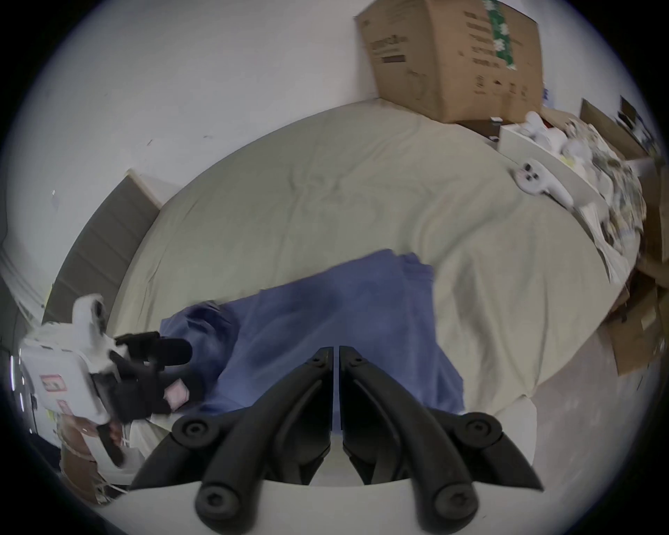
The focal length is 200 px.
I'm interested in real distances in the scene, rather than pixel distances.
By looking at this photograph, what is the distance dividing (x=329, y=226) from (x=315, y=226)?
24 mm

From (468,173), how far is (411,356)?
32.0cm

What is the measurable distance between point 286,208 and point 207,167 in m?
0.983

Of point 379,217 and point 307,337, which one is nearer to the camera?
point 307,337

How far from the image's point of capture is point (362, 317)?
18.3cm

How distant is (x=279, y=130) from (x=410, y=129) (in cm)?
68.2

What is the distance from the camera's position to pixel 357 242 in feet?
0.832

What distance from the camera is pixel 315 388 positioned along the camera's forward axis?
71 mm

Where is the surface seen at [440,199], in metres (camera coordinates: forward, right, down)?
(0.254, 0.156, -0.100)

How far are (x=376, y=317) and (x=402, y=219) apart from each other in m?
0.145

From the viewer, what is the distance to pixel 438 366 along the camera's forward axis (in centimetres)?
14.7

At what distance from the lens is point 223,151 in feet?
2.841

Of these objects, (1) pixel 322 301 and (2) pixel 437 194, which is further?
(2) pixel 437 194

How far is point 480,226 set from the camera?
210 millimetres

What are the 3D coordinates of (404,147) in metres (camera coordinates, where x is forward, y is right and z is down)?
(0.364, 0.154, -0.263)

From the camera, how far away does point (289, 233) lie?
30.6 centimetres

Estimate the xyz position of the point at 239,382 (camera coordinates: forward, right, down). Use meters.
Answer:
(0.186, -0.109, 0.131)

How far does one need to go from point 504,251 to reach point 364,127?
20.46 inches

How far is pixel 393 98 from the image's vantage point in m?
0.628

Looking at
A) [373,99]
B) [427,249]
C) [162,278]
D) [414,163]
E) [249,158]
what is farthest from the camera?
[373,99]

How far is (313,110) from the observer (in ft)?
2.625

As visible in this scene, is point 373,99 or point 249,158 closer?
point 249,158

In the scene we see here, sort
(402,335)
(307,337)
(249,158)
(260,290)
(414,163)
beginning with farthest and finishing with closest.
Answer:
(249,158), (414,163), (260,290), (307,337), (402,335)
